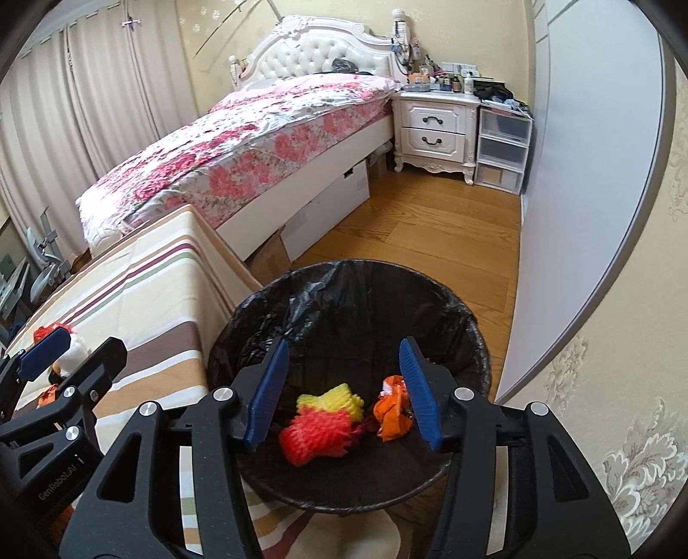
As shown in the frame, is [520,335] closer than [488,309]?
Yes

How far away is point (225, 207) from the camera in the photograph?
2.397 feet

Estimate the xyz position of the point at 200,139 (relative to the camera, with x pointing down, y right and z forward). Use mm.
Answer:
(-522, -547, 794)

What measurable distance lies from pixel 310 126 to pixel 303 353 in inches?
36.16

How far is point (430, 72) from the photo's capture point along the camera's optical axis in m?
1.324

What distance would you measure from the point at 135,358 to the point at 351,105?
127.3 centimetres

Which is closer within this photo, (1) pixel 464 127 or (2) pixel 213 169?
(2) pixel 213 169

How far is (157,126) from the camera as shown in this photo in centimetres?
199.1

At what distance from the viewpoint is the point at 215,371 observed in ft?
0.752

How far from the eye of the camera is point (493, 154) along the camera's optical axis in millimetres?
1304

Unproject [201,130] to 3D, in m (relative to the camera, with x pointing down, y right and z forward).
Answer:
(-0.714, -0.699, 1.011)

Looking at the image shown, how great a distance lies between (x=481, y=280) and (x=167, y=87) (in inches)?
133.75

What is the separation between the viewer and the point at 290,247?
1.134 meters

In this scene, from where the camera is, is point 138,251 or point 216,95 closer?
point 138,251

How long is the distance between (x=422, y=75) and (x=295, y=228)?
1377mm

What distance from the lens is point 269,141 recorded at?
780 millimetres

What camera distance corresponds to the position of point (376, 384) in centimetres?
31.5

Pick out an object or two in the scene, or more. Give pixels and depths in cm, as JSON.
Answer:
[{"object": "black-lined round bin", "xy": [466, 326], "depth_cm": 23.7}]
